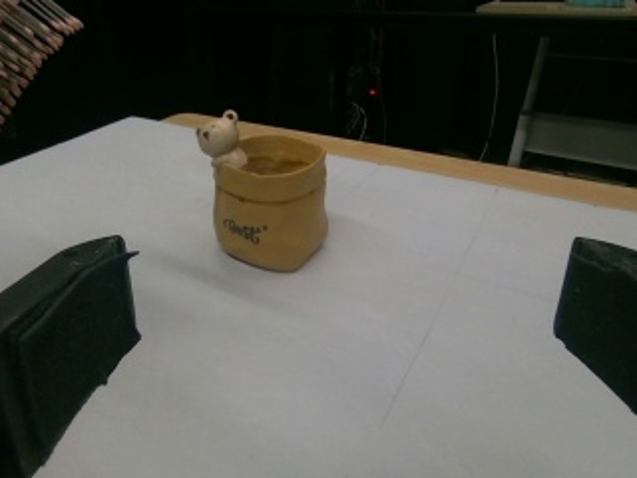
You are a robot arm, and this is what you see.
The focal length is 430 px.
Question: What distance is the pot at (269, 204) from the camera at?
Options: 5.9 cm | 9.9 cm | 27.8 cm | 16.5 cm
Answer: 27.8 cm

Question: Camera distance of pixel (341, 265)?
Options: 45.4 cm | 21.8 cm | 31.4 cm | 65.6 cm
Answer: 31.4 cm

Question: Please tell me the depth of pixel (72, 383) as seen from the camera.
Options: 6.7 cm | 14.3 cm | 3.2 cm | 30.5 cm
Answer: 6.7 cm

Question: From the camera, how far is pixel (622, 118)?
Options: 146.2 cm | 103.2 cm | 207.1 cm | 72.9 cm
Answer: 146.2 cm

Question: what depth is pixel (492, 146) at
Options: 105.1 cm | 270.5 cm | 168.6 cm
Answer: 168.6 cm

